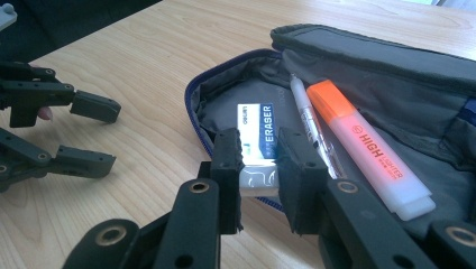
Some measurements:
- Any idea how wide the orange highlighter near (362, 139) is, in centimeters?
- 2.6 centimeters or so.
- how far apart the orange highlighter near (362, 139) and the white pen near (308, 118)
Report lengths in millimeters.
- Close to 41 millimeters.
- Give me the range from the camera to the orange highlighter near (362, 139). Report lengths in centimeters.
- Roughly 17.2 centimeters.
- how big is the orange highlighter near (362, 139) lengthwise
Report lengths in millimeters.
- I make the orange highlighter near (362, 139) about 120 millimeters.
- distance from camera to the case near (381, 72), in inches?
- Its depth is about 7.7 inches.
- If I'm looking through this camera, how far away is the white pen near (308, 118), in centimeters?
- The depth is 19.1 centimeters.
